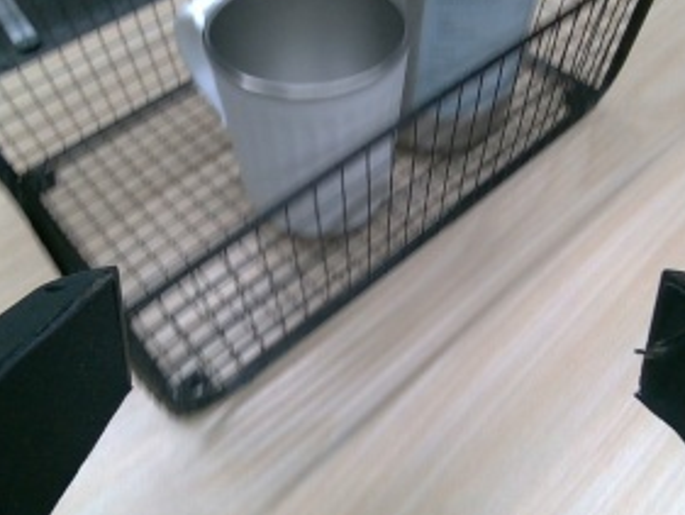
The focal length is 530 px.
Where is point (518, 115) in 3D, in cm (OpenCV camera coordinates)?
(11.3, -9.2, 34.3)

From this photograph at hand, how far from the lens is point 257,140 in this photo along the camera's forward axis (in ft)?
0.759

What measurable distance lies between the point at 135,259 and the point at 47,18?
158.6 centimetres

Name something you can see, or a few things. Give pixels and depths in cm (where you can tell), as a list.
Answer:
- mug (315, 81)
- tumbler (471, 20): 24.4 cm

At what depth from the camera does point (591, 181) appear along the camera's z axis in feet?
1.029

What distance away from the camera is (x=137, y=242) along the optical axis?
301mm

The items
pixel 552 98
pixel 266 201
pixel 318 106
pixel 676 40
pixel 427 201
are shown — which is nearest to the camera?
pixel 318 106

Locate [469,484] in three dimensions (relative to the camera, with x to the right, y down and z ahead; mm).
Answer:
(54, 96, 224)

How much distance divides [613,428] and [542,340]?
48 mm

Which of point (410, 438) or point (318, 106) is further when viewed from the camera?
point (410, 438)

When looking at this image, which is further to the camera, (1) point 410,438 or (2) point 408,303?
(2) point 408,303

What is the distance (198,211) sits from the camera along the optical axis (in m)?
0.312

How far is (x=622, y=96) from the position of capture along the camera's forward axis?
1.167ft

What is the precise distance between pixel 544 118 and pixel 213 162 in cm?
21.3

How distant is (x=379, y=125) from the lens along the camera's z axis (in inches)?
9.09

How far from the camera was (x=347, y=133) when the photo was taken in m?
0.223

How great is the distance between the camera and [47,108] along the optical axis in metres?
0.371

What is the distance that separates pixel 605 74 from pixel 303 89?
0.800 ft
